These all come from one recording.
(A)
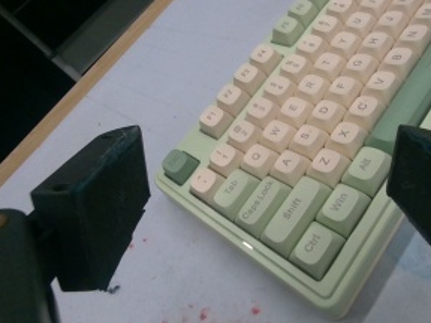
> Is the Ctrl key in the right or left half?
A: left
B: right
B: right
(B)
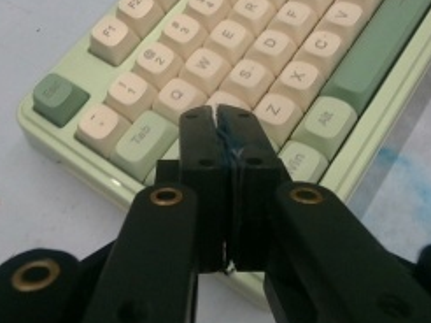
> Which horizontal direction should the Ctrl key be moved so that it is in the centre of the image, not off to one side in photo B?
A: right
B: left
A: right
